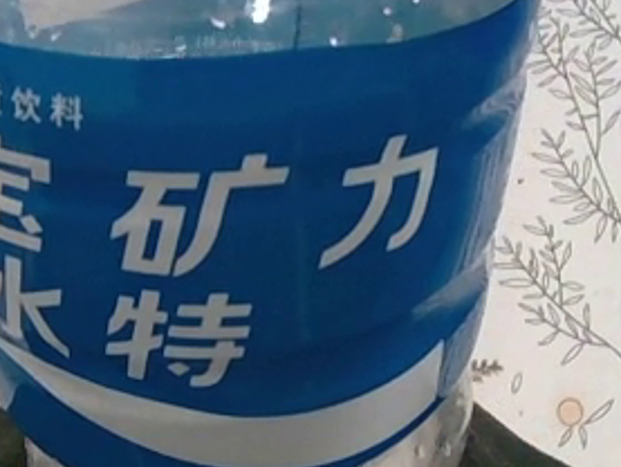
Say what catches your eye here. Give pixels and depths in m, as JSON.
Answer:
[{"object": "blue-labelled bottle", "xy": [205, 187], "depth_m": 0.061}]

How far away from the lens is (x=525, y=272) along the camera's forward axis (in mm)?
304

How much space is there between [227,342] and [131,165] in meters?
0.02

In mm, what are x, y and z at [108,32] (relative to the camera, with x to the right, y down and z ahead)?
(-14, -14, 59)

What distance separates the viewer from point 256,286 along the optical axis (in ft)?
0.22

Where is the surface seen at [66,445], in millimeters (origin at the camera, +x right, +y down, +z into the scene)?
(-23, 20, 79)

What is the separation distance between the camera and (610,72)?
309 millimetres

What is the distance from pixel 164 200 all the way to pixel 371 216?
0.02 meters

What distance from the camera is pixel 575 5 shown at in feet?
1.03

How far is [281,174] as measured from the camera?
62mm

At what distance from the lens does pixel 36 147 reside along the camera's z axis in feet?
0.20

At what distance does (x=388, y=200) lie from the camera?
67 millimetres

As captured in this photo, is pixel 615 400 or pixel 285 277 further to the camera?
pixel 615 400

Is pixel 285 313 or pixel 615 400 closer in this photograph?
pixel 285 313

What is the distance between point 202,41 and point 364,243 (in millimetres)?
20

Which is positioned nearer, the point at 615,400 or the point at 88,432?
the point at 88,432

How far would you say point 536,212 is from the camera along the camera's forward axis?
0.31m
